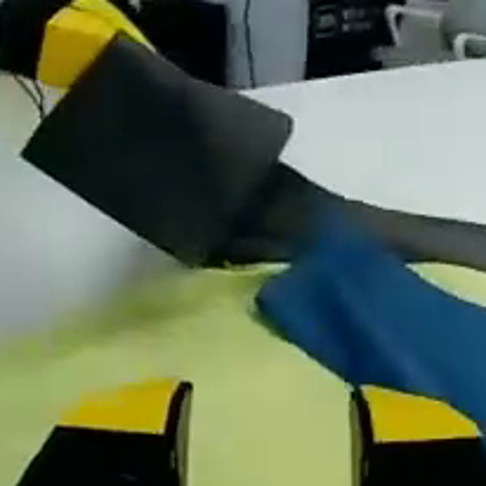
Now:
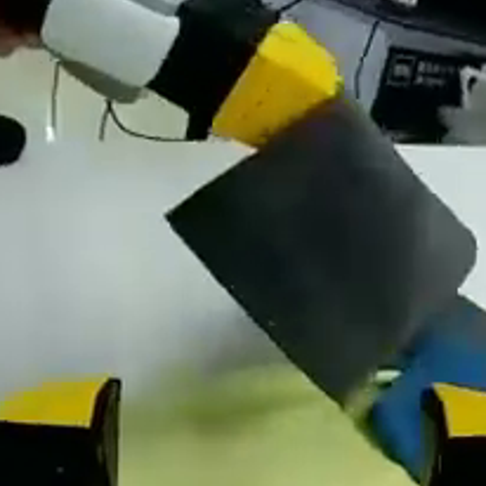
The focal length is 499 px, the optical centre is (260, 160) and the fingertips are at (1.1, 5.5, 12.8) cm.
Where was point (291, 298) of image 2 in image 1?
[146, 203]
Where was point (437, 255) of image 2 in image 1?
[232, 133]
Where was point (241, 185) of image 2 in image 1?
[77, 121]
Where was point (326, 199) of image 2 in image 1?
[138, 115]
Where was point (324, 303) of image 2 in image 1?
[165, 195]
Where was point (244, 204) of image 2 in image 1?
[84, 136]
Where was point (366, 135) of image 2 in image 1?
[147, 61]
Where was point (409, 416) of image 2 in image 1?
[299, 301]
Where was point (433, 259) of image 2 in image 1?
[229, 136]
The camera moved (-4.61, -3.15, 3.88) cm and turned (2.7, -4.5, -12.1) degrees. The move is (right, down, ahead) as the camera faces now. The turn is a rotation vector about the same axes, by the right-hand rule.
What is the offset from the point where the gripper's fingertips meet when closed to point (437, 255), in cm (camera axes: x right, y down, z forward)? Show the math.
In image 1: (232, 133)
Lens distortion: large, but it mostly cancels out here
Without the rotation = (232, 133) rotated by (-2.7, 4.5, 12.1) degrees = (275, 155)
Disparity in x = 275 - 437 = -162 px
Pixels from centre = 275 - 260 = 15 px
Depth = (focal length × move right - pixels from centre × move ahead) / disparity = (499 × (-4.61) - 15 × 3.88) / (-162) = (-2300.39 - 58.2) / (-162) = -2358.59 / (-162) = 14.6 cm
Right of the camera ≈ 5.5 cm
Down from the camera ≈ 3.0 cm
Offset = (right, down, depth) - fingertips = (5.5, 3.0, 14.6) - (1.1, 5.5, 12.8) = (4.4, -2.5, 1.8) cm
Is that point where the fingertips would close? no
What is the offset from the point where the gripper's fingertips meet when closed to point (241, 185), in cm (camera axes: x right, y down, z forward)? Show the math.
In image 1: (77, 121)
Lens distortion: too large to triangulate
Depth ≈ 13.3 cm
Right of the camera = (x - centre x) × depth / focal length = (241 - 260) × 13.3 / 499 = -0.5 cm
Down from the camera = (y - centre y) × depth / focal length = (185 - 160) × 13.3 / 499 = 0.7 cm
Offset = (right, down, depth) - fingertips = (-0.5, 0.7, 13.3) - (1.1, 5.5, 12.8) = (-1.6, -4.8, 0.5) cm
Is that point where the fingertips would close? no
